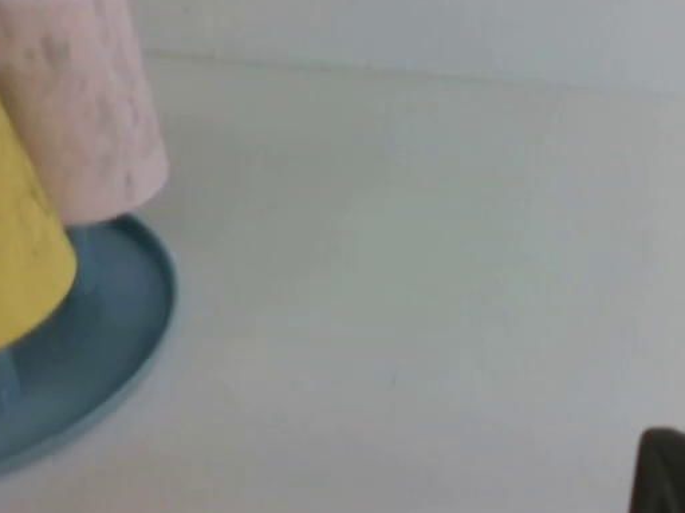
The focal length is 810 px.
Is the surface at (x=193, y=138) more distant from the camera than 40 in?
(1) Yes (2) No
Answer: 2
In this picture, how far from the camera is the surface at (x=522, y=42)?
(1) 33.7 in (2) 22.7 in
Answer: 2
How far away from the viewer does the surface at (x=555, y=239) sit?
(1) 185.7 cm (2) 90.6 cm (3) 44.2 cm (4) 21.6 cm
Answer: 3
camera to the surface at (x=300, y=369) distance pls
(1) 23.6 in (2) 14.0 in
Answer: 2
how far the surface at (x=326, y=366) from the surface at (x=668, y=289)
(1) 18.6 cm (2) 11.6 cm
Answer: 1
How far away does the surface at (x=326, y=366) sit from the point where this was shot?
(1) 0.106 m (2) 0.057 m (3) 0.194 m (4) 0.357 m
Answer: 4
